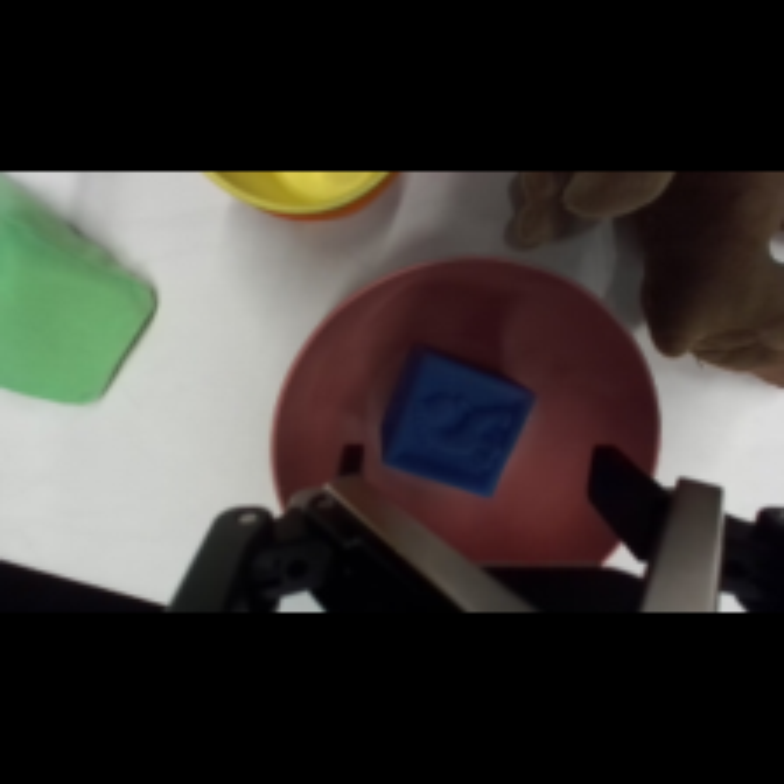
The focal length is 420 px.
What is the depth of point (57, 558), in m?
0.264
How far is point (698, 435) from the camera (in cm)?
25.7
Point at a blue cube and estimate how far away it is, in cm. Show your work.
Position in the image: (456, 421)
Edges: (432, 479), (475, 364)
Size in the image = √((475 − 432)² + (479 − 364)²) = 123 px
Real size ≈ 6.3 cm
Depth = focal length × real size / size in the image = 420 × 6.3 / 123 = 21.5 cm
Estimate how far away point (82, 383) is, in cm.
22.3
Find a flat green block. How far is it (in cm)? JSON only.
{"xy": [68, 320], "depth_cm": 20.2}
